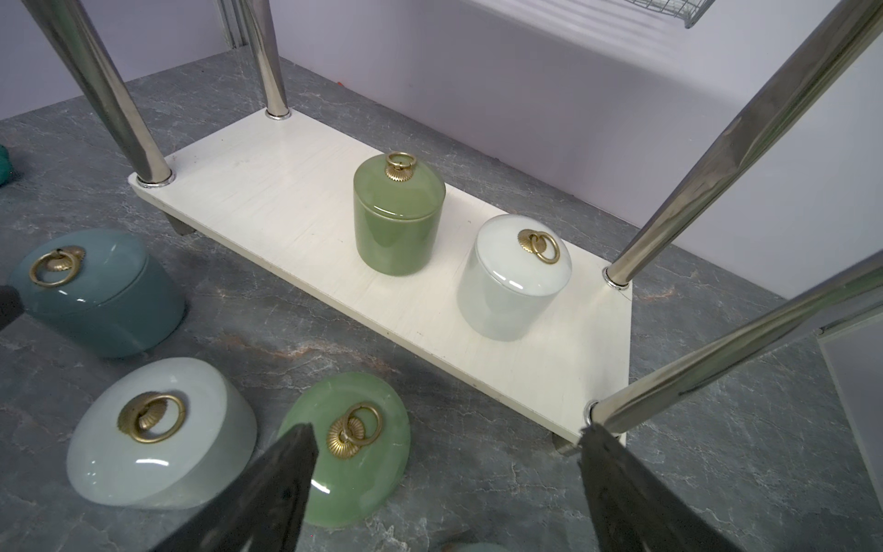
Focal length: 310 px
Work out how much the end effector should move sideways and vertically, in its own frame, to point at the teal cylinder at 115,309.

In the gripper frame, pointing the fingers straight at the teal cylinder at 115,309 calls for a shift of 24.5 cm left and 4.0 cm down.

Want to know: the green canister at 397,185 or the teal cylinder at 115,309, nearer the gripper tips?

Pretty sure it's the green canister.

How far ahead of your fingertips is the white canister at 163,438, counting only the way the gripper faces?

About 5.0 cm.

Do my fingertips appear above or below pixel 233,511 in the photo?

The fingertips appear above pixel 233,511 in the photo.

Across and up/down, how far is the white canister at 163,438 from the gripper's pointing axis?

It's 15.6 cm left and 6.7 cm down in the gripper's frame.

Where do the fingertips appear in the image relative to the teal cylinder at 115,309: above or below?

The fingertips appear below the teal cylinder at 115,309 in the image.

